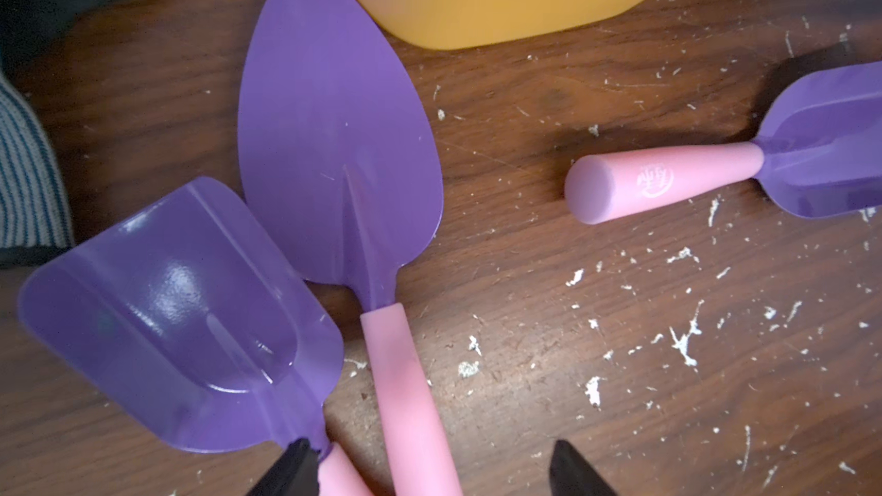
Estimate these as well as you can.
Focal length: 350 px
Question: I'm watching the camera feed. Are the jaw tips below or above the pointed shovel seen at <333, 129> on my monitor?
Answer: The jaw tips appear below the pointed shovel seen at <333, 129> in the photo.

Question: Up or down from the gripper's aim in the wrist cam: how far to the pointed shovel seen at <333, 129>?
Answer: Moving 0.067 m up aligns it.

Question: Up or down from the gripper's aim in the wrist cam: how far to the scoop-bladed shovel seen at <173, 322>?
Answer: Moving 0.016 m up aligns it.

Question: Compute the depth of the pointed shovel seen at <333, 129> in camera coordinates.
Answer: 0.125 m or so.

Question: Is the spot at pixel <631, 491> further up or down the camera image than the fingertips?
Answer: The spot at pixel <631, 491> is further down in the camera image.

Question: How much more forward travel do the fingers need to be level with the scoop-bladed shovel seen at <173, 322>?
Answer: 0.029 m or so.

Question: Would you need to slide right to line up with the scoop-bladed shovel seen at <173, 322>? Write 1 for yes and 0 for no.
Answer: 0

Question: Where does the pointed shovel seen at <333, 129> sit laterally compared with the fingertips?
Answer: 0.034 m left, roughly.

